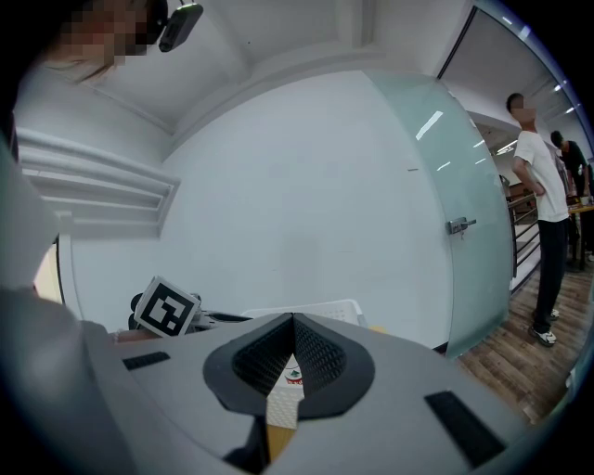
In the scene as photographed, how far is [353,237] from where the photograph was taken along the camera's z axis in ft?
2.547

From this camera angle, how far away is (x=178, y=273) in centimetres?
112.7

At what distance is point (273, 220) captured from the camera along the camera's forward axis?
0.887 m

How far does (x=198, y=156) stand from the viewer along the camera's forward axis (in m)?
1.064

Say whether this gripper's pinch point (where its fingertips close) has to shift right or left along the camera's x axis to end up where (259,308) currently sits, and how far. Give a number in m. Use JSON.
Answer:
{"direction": "left", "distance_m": 0.255}

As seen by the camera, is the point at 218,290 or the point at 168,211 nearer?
the point at 218,290

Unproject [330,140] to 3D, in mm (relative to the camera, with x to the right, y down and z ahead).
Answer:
(226, -651, 794)

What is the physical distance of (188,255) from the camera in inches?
42.50

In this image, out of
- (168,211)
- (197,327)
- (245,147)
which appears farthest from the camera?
(168,211)

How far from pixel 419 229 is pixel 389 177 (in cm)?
36.6

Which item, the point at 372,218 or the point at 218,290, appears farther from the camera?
the point at 218,290

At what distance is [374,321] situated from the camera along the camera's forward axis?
0.743m

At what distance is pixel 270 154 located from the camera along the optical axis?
890 millimetres

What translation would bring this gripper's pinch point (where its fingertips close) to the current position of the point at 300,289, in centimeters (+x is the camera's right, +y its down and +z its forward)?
(3.1, 26.3, 74.3)

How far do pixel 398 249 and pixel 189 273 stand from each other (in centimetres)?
163.5

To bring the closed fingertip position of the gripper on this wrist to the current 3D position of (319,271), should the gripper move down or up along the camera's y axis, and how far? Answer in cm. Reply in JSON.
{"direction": "down", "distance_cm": 13.8}

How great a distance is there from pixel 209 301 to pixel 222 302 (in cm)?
15.2

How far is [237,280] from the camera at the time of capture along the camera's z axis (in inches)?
37.73

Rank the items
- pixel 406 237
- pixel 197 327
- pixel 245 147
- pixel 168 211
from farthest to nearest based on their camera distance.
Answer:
pixel 168 211 → pixel 245 147 → pixel 406 237 → pixel 197 327

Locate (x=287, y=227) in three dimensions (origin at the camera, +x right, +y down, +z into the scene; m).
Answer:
(-0.057, -0.074, 0.866)

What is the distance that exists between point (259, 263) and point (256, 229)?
23.1cm

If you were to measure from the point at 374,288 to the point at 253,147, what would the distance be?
127.1 cm

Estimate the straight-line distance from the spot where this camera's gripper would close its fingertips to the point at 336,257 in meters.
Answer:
0.735

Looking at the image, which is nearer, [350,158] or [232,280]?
[350,158]

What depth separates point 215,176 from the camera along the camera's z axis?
39.48 inches

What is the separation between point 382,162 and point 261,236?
910 mm

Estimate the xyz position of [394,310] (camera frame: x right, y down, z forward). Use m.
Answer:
(0.615, 0.442, 0.716)
